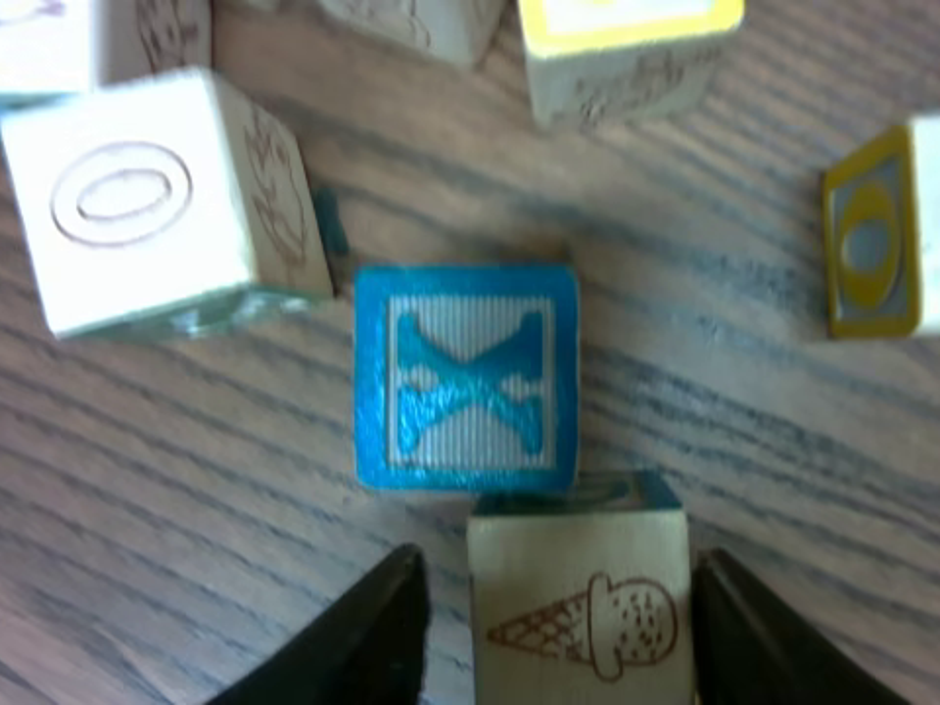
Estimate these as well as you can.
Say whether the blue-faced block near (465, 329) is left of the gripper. Yes.
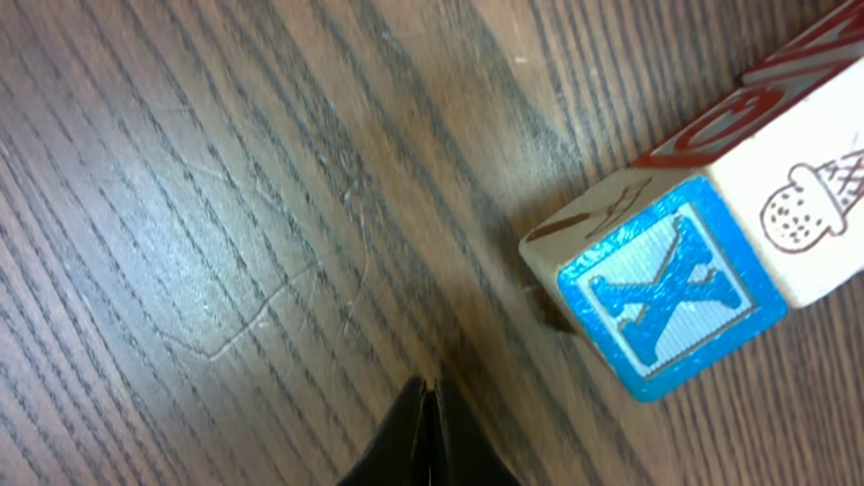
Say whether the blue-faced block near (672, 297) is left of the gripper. No.
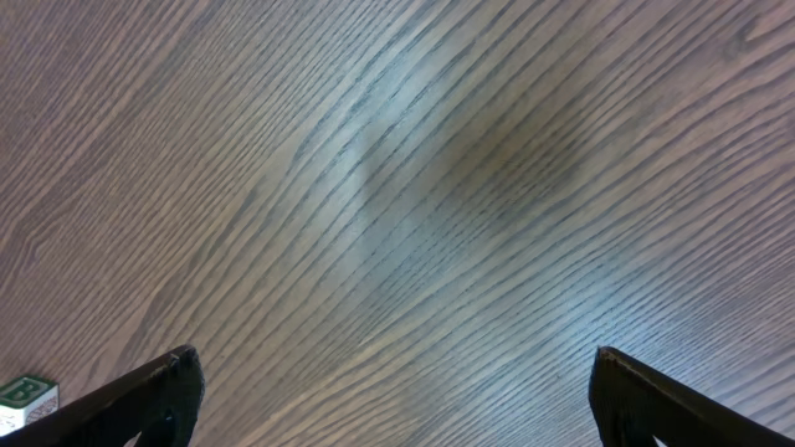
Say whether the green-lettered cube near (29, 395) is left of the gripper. Yes.
